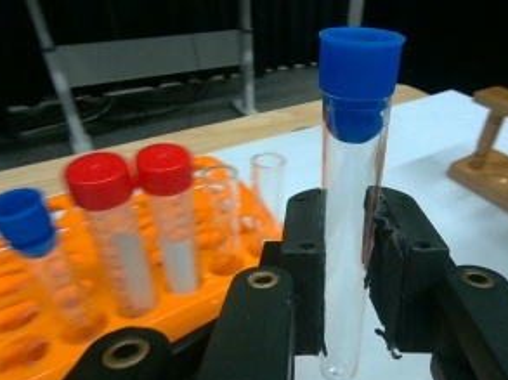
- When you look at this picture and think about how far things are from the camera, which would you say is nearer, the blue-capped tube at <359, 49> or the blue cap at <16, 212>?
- the blue-capped tube
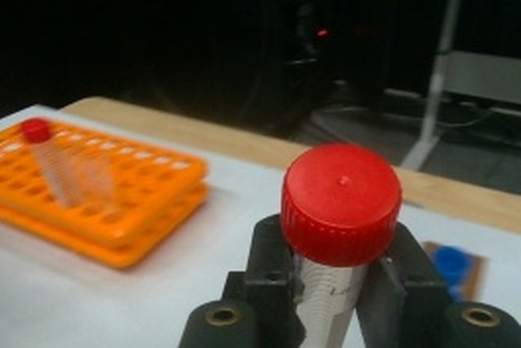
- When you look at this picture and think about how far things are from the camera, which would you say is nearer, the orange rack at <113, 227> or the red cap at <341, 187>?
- the red cap
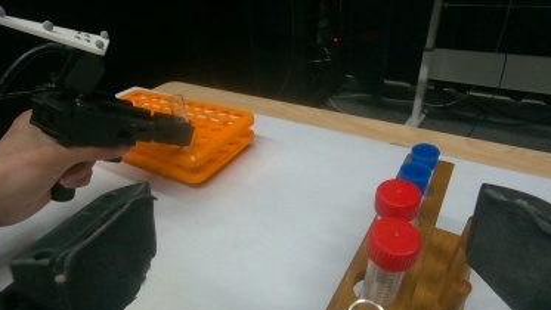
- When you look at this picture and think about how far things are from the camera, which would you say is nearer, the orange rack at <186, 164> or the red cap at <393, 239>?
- the red cap
